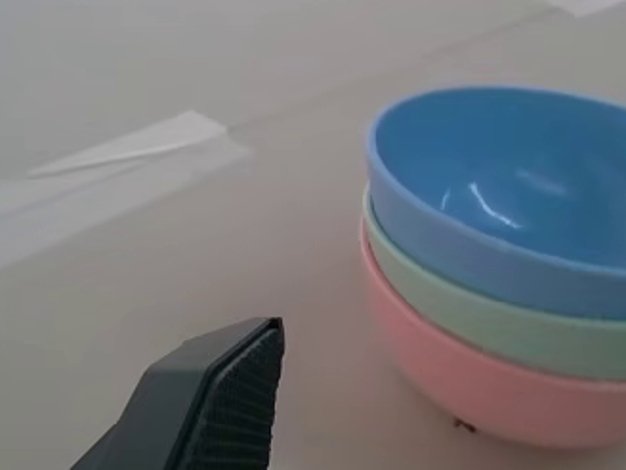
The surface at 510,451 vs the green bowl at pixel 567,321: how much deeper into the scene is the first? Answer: 5.2 centimetres
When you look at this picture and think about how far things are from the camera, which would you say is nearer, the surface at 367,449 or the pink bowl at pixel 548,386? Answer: the pink bowl at pixel 548,386
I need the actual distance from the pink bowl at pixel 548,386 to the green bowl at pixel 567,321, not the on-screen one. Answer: 2.2 centimetres
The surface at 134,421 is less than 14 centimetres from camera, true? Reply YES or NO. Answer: YES
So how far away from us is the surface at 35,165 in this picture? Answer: 38.2 centimetres
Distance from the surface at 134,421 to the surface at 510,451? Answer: 18.9 centimetres
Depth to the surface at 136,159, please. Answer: 39.4 centimetres
